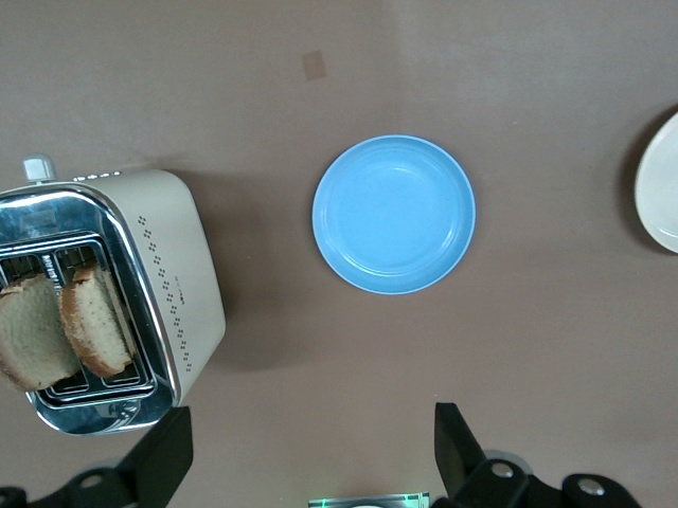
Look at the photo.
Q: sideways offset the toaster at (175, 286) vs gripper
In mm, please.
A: left: 161mm
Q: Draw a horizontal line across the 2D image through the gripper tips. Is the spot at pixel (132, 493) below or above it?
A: below
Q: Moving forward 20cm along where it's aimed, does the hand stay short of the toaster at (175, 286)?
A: yes
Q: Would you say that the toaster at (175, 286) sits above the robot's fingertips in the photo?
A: yes
